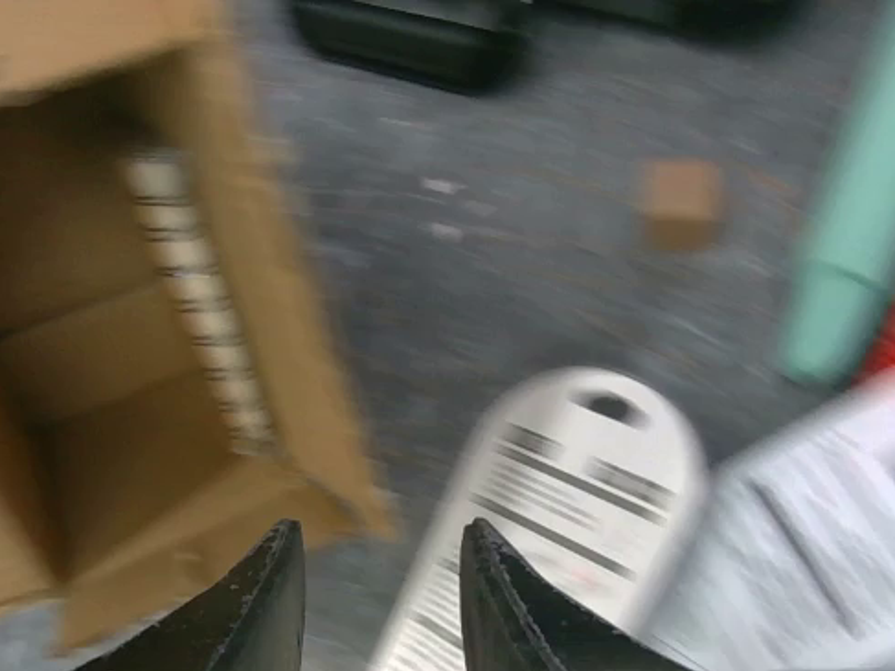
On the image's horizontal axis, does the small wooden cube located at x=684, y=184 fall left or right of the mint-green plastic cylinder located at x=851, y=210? left
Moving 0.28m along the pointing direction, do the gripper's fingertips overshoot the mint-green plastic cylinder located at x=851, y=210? Yes.
